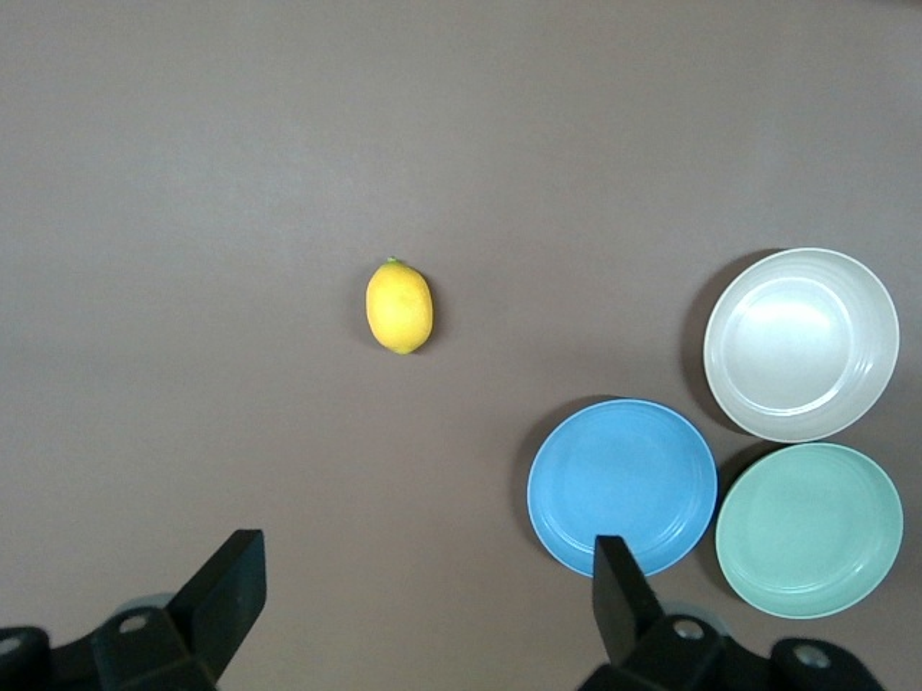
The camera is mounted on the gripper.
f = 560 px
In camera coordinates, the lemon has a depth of 52 cm.
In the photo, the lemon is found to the left of the gripper.
